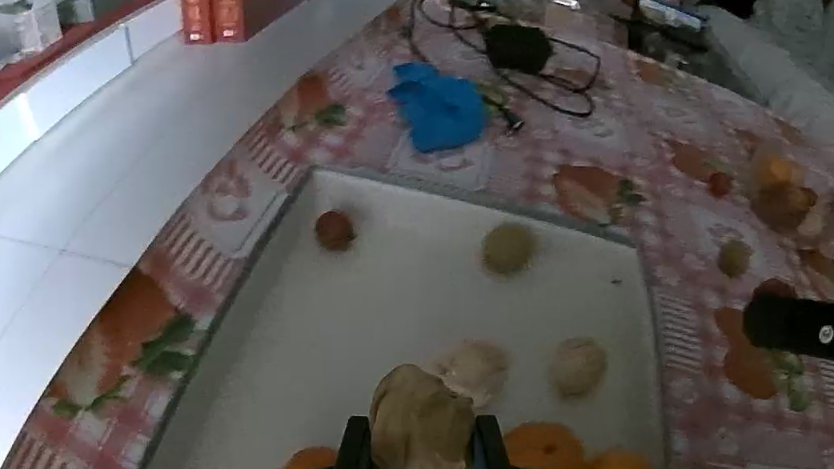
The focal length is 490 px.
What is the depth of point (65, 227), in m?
1.008
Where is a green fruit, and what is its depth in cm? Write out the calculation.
Location: (509, 249)
Opposite edges: (500, 277), (518, 223)
Span in pixels = sqrt((518 - 500)**2 + (277 - 223)**2) = 57 px
Physical span ~ 3.3 cm
Depth = focal length * physical span / span in pixels = 490 * 3.3 / 57 = 28.4 cm
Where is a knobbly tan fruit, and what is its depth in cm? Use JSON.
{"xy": [420, 430], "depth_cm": 11.2}
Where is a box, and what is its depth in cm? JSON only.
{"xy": [515, 47], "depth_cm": 48.4}
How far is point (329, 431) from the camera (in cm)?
21.3
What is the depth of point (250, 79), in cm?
156.8
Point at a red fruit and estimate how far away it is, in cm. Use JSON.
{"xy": [334, 229], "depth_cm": 27.4}
